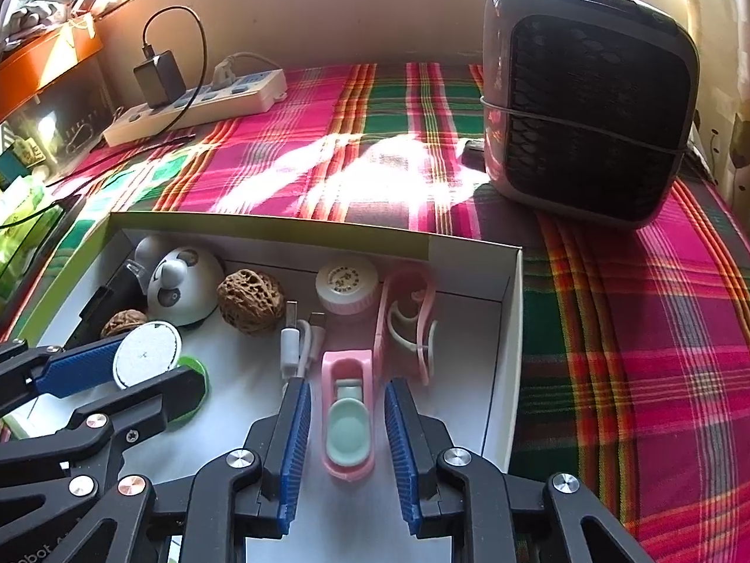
Question: Could you check if the space heater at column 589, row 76 is to the left or right of the pink clip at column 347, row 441 in this image?
Answer: Right.

Question: Which way in the image, up or down, should the robot move the pink clip to put it at the space heater?
Answer: Up.

Question: Check this for me: is the pink clip narrower than 2 inches?
Answer: Yes.

